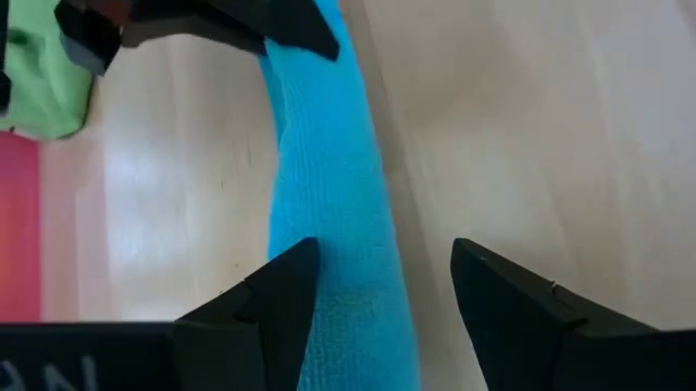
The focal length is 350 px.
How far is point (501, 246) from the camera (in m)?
0.127
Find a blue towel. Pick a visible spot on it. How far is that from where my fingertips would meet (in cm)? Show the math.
Where the fingertips would meet: pixel (383, 260), depth ≈ 11.0 cm
Blue towel: pixel (330, 197), depth ≈ 12.3 cm
Ahead = object depth − fingertip depth = 12.3 − 11.0 = 1.3 cm
Right of the fingertips ≈ -1.7 cm
Down from the fingertips ≈ -2.0 cm
Total distance = √(ahead² + right² + down²) = √(1.3² + (-1.7)² + (-2.0)²) = 2.9 cm
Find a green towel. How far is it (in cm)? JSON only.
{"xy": [51, 83], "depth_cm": 28.8}
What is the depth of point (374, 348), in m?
0.108
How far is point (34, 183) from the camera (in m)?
0.331
